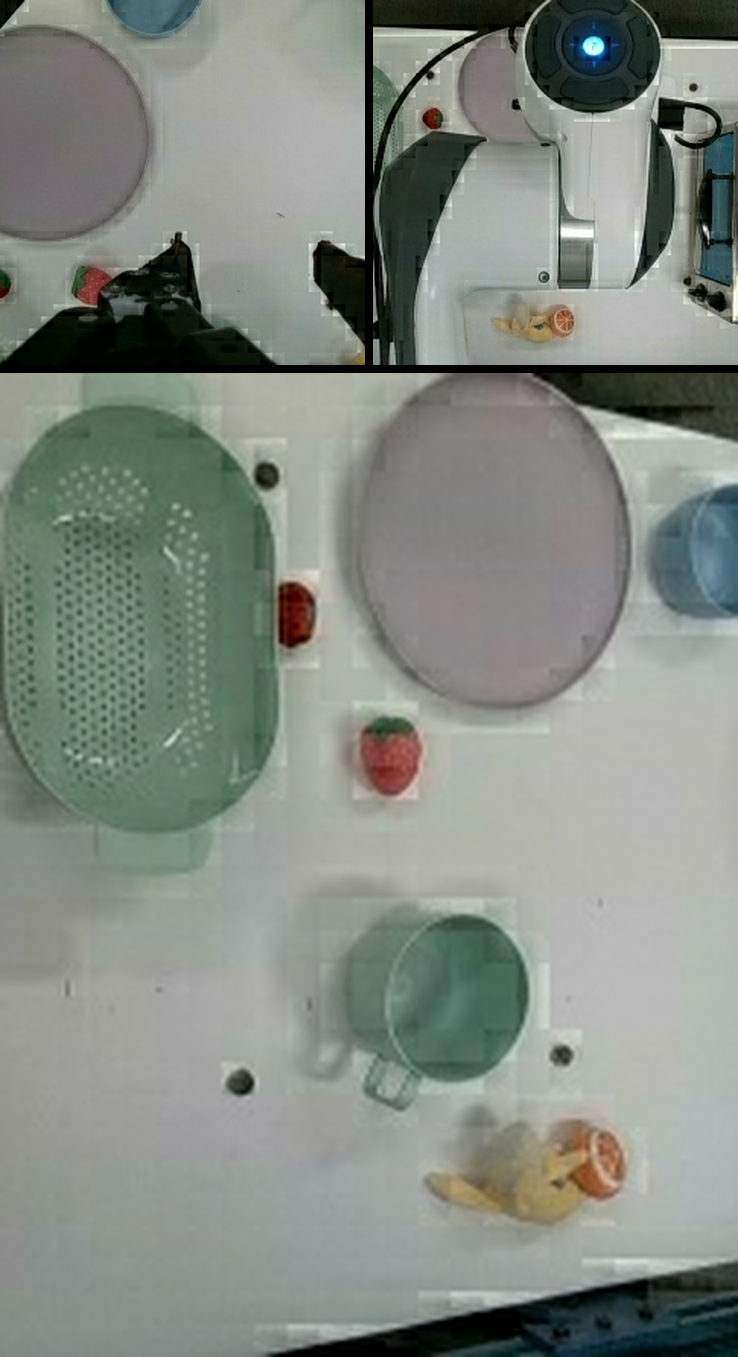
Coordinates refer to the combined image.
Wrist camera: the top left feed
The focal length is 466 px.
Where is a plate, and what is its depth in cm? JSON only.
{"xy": [40, 133], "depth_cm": 51.1}
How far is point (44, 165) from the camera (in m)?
0.514
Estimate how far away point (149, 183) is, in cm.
53.2
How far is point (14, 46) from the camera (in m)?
0.494
